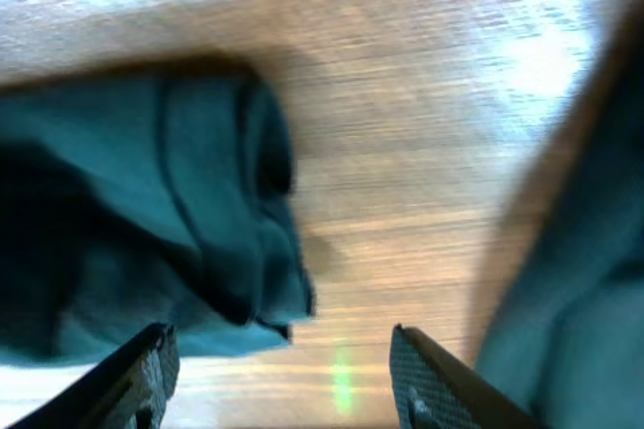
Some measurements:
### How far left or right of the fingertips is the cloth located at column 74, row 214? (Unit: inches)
Probably 2.0in left.

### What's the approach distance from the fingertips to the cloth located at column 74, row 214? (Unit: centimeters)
I'd say 2.1cm.

